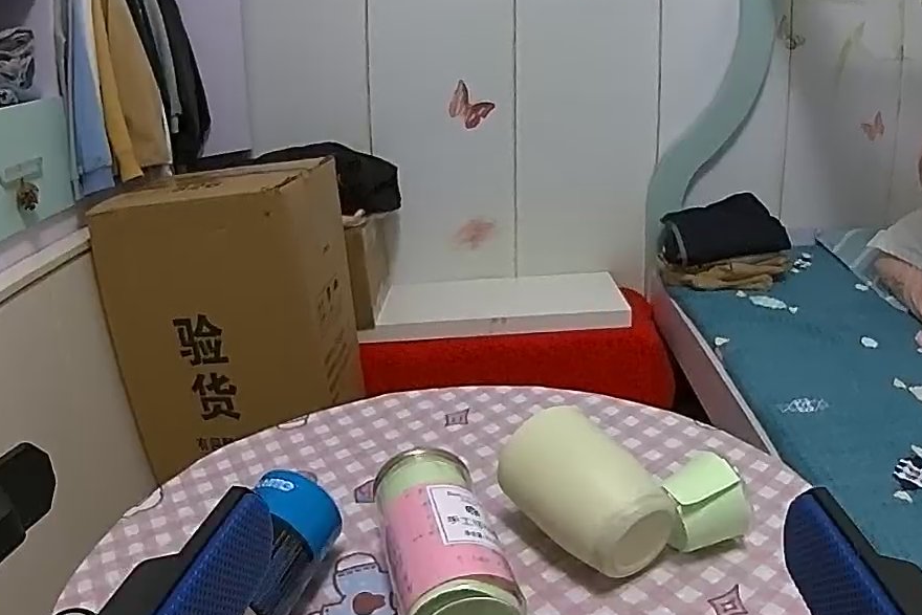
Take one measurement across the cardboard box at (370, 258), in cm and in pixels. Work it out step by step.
Real size ≈ 28.1 cm
Opposite edges: (370, 216), (370, 328)
Size in the image = 328 - 216 = 112 px
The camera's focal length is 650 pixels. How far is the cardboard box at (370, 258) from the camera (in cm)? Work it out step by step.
Distance = focal length × real size / size in the image = 650 × 28.1 / 112 = 163.1 cm
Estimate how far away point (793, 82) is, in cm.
169.4
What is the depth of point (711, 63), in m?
1.67
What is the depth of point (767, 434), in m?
1.06
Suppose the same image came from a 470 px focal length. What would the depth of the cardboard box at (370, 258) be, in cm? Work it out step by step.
Distance = focal length × real size / size in the image = 470 × 28.1 / 112 = 117.9 cm
